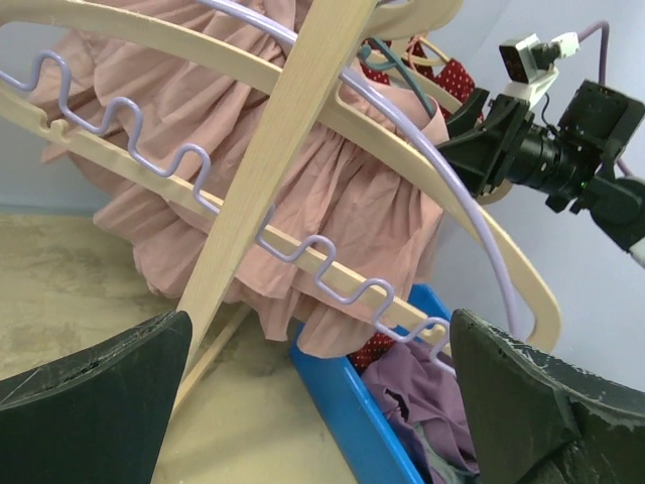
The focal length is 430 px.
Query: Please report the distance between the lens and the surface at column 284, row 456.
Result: Around 57.1 cm.
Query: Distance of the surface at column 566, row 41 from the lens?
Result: Around 38.7 cm.
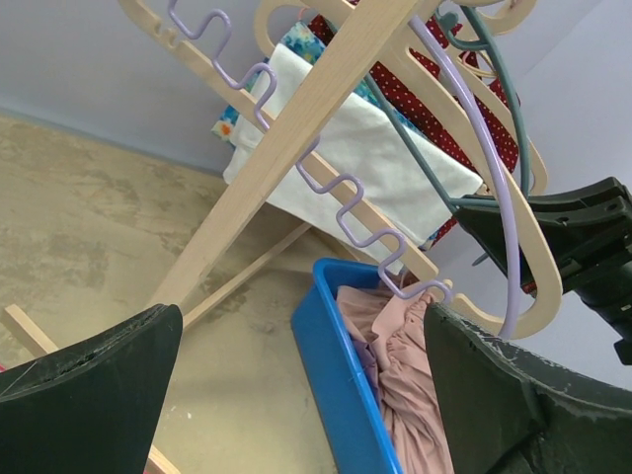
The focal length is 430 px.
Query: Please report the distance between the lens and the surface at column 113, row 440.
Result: Around 10.1 cm.
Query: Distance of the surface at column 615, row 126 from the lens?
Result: Around 81.6 cm.
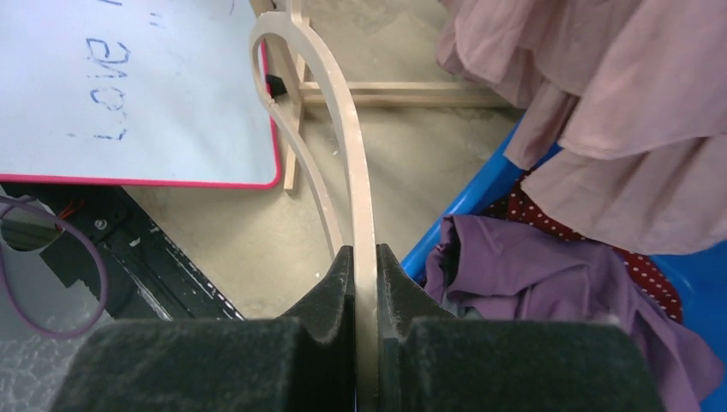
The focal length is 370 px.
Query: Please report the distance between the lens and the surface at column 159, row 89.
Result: Around 41.9 cm.
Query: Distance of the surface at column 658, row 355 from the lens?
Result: Around 30.7 cm.
